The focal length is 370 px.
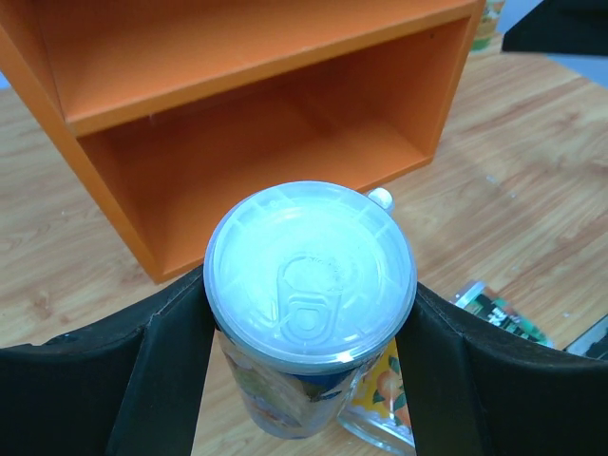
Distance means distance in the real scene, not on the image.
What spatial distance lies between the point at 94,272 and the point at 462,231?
0.38 metres

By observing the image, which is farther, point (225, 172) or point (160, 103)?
point (225, 172)

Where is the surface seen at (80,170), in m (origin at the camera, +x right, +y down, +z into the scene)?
(-0.149, -0.040, 0.239)

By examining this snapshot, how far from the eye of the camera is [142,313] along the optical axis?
9.3cm

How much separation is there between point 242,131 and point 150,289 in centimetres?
23.4

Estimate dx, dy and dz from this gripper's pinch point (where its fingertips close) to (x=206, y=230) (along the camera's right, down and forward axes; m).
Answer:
(-0.107, -0.020, 0.238)

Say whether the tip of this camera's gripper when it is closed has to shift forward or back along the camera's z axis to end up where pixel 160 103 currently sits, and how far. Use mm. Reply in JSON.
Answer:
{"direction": "forward", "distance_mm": 83}

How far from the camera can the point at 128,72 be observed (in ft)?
0.80

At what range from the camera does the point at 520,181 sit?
0.44 m

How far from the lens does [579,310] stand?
34.0 centimetres

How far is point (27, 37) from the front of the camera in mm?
219

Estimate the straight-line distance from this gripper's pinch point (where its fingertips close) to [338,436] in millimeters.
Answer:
192

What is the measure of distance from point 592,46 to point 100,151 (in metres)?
0.36

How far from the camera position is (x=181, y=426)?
10.6cm

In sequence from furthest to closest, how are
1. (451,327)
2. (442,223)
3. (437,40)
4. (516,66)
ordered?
(516,66)
(442,223)
(437,40)
(451,327)

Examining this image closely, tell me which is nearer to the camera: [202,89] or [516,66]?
[202,89]

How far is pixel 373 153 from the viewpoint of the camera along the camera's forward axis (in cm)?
45.4

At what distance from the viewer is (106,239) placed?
39.4 centimetres

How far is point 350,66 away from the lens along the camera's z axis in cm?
51.1

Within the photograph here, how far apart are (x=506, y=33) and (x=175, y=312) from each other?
0.27 metres

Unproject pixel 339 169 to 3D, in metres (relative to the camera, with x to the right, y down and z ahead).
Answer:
(0.035, -0.073, 0.439)

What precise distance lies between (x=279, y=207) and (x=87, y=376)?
78mm

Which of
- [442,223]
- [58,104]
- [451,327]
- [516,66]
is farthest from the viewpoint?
[516,66]

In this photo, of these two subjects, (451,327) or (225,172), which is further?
(225,172)

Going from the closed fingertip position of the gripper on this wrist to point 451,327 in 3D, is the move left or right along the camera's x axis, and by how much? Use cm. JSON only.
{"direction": "right", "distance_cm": 3.5}

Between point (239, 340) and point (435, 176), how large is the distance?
0.40 meters

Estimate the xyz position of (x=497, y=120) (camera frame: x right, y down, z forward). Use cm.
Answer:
(25.8, -15.3, 50.7)
